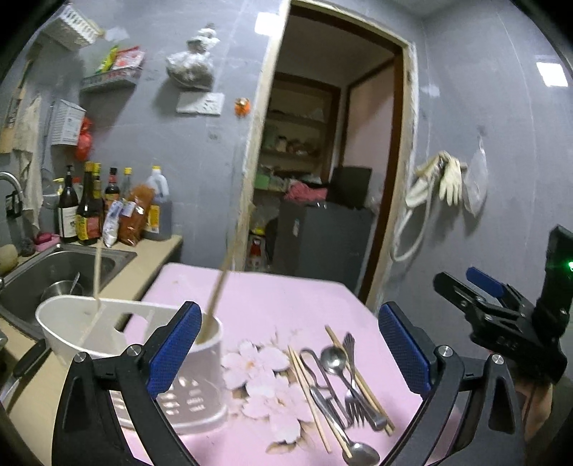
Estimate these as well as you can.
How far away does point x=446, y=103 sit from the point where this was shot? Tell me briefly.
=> Close to 70.5 centimeters.
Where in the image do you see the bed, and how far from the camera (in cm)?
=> This photo doesn't show any bed.
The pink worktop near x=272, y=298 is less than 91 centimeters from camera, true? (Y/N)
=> Y
